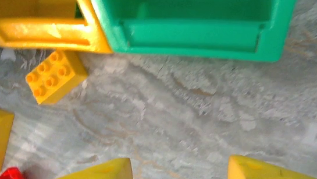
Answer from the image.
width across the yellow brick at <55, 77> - 0.036 meters
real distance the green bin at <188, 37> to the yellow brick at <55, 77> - 0.131 meters
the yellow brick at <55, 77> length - 0.053 meters
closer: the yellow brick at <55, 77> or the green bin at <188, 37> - The green bin
